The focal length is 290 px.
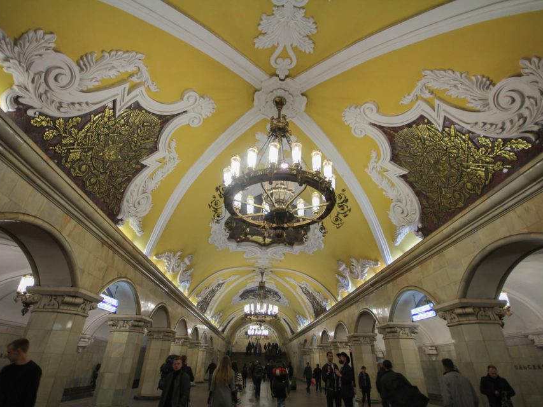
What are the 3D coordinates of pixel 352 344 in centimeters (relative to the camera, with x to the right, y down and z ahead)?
(261, 453, 937)

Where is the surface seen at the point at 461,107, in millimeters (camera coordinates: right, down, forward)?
(2698, -1364, 4188)

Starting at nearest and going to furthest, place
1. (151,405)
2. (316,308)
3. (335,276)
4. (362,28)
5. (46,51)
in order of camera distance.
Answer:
(46,51) → (362,28) → (151,405) → (335,276) → (316,308)

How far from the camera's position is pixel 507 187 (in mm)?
3964

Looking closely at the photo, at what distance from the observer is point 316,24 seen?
13.3 feet

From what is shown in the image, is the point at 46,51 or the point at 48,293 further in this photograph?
the point at 48,293

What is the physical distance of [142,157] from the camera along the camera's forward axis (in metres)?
5.22

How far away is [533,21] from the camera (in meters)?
3.20

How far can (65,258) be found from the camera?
14.0 feet

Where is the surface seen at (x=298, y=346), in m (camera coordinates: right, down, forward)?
(2.01, 10.90, 22.05)

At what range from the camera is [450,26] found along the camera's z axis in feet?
12.0

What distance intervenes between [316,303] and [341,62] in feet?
40.8

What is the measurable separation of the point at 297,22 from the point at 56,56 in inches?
121

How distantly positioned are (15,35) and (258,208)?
20.3 ft

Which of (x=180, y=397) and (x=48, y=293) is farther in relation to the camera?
(x=48, y=293)

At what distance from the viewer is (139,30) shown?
3766mm

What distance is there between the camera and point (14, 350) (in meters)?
2.44

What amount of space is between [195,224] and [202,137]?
323cm

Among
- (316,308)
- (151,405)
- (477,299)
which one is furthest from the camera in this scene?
(316,308)

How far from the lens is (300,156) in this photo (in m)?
3.75

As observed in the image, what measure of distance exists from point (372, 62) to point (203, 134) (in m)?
3.27

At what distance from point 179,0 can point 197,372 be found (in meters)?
17.1

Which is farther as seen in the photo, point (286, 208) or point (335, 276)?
point (335, 276)
